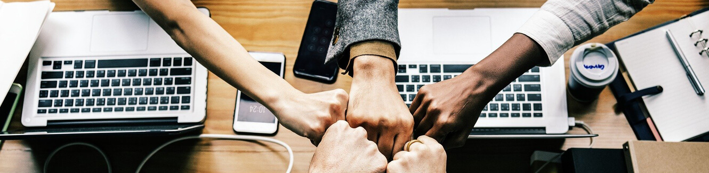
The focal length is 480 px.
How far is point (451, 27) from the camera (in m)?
0.86
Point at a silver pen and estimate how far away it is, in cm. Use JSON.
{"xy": [685, 64], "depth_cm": 81.7}
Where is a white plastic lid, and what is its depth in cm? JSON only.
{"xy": [593, 64], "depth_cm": 79.2}
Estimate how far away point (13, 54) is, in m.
0.81
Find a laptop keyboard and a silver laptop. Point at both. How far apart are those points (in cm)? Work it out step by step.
Laptop keyboard: at (115, 85), depth ≈ 85.0 cm
Silver laptop: at (111, 73), depth ≈ 85.3 cm
Difference in the image plane ≈ 2.2 cm
Depth difference = 85.3 − 85.0 = 0.3 cm
Total distance = √(difference in the image plane² + depth difference²) = √(2.2² + 0.3²) = 2.2 cm
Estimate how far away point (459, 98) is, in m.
0.72
